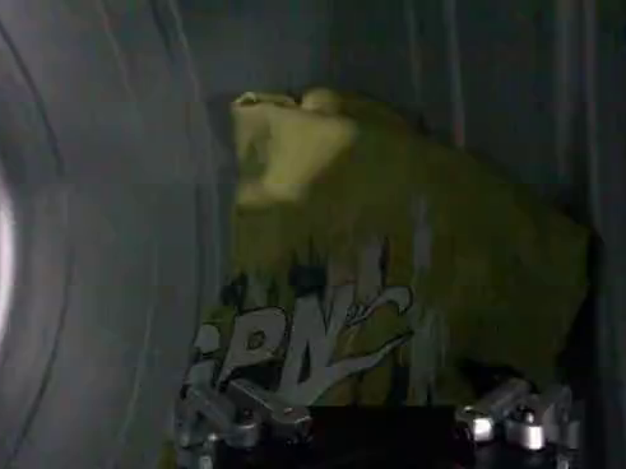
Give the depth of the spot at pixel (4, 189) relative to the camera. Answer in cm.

21.8 cm

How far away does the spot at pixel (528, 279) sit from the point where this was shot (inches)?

7.7 in

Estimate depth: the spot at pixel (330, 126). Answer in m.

0.203 m

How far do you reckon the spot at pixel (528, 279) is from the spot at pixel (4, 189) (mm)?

259 mm

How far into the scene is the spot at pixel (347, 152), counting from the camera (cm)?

20.3 cm

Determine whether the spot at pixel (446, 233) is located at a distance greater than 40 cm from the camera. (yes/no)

No

